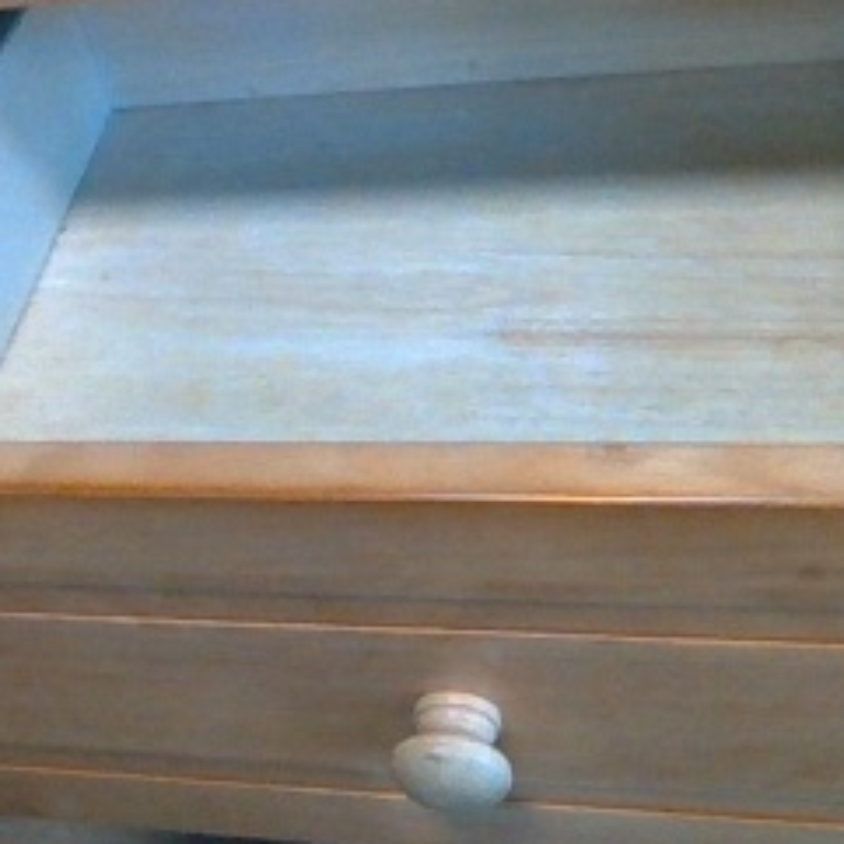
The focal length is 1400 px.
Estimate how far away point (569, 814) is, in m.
0.32
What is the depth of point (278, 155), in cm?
49.9
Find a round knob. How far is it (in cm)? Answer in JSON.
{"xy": [450, 761], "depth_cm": 28.1}
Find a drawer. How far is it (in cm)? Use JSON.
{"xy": [793, 372], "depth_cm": 38.5}
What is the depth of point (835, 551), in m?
0.23
